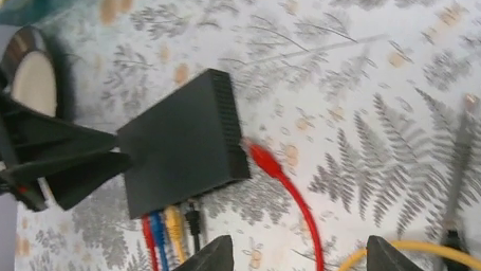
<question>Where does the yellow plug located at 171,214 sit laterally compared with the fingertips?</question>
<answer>Left by 12.8 cm.</answer>
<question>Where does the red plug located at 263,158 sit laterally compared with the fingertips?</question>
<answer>Left by 3.1 cm.</answer>
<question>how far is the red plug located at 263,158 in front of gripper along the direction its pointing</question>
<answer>16.0 cm.</answer>
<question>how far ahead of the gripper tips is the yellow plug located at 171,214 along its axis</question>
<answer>16.4 cm.</answer>
